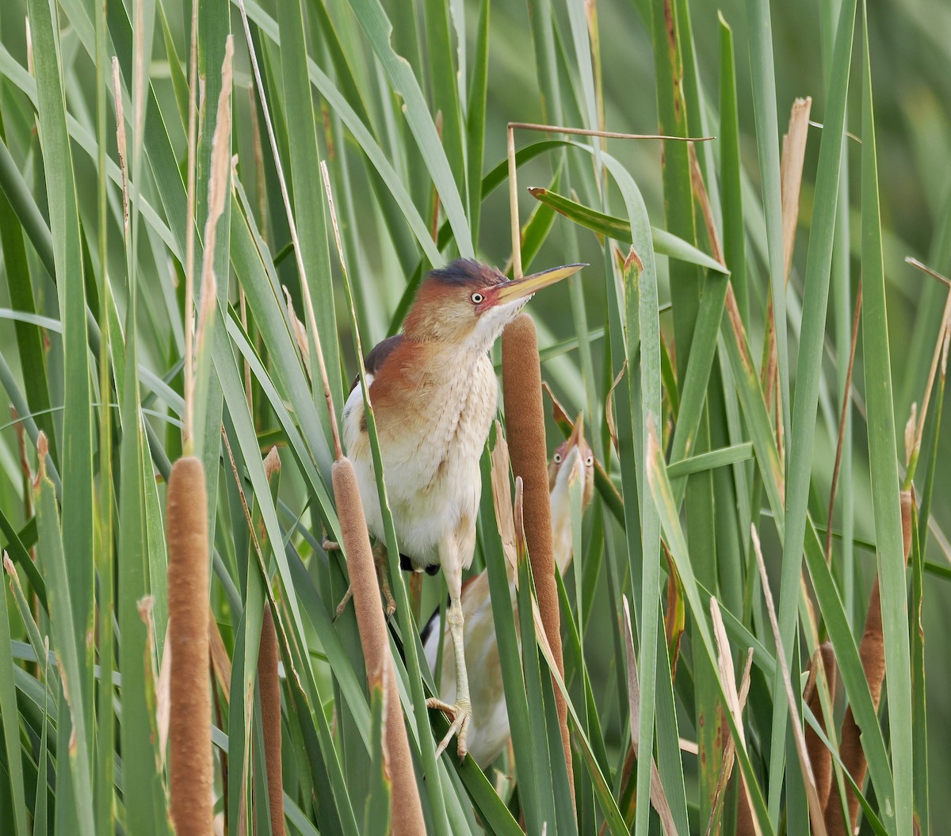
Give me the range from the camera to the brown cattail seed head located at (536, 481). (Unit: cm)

69.9 cm, roughly.

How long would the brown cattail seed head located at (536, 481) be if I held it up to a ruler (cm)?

Looks like 21.0 cm.

